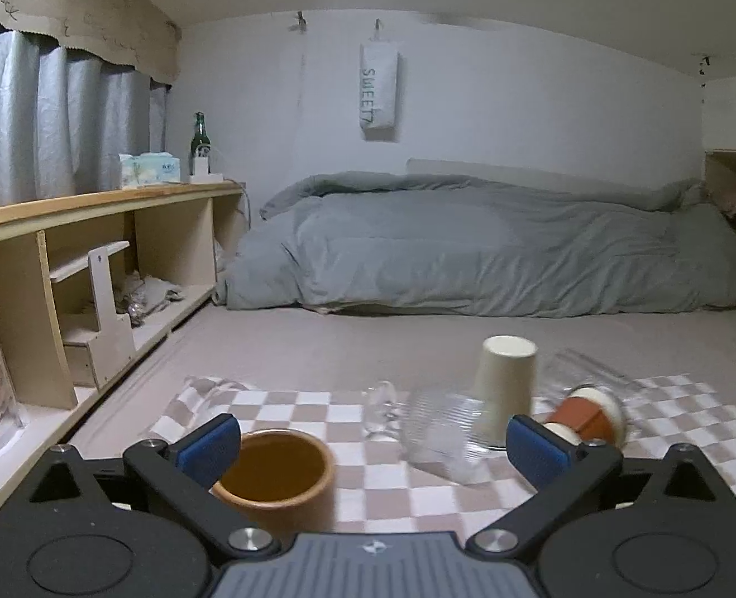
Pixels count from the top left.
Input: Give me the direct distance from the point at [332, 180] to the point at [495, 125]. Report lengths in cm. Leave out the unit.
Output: 60
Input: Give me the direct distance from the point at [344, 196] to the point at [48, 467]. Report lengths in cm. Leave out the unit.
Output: 118
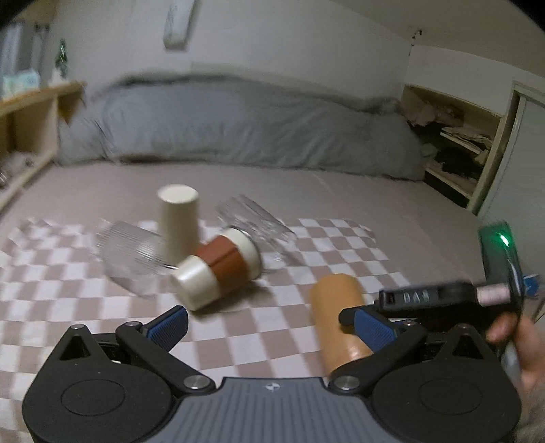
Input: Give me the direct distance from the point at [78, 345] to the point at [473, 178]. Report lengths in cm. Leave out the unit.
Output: 168
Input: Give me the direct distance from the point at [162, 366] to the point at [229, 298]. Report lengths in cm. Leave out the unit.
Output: 26
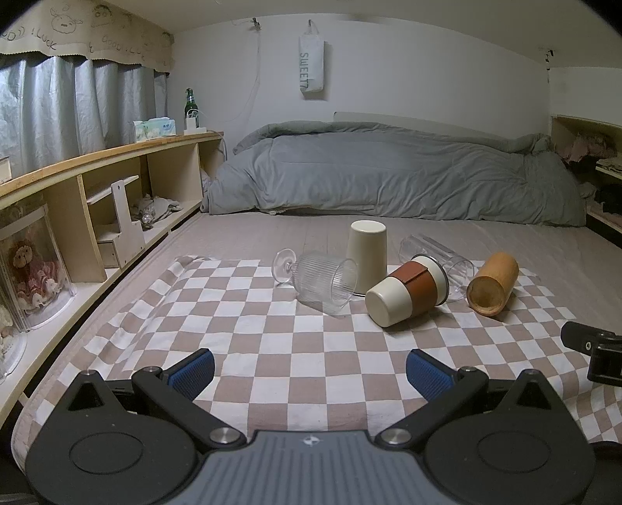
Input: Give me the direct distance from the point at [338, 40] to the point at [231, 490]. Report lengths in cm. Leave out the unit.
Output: 155
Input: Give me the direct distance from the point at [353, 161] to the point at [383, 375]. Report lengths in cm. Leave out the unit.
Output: 94
